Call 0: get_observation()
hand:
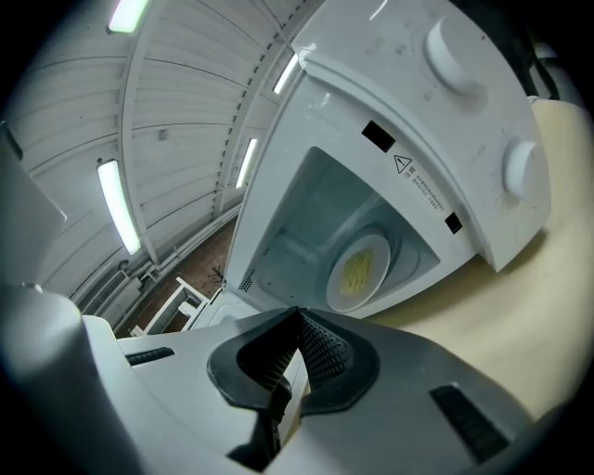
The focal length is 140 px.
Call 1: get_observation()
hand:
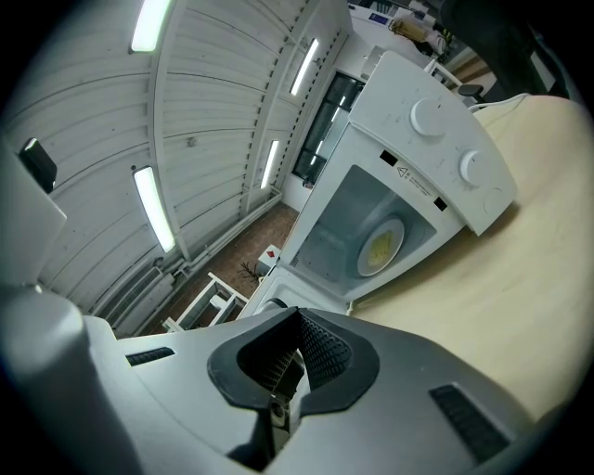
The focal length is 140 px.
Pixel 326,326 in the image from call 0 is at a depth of 0.073 m.
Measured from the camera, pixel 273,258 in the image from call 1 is 3.173 m away.
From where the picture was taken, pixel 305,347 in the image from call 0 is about 0.088 m away.
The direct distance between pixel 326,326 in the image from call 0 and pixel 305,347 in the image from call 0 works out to 0.035 m.
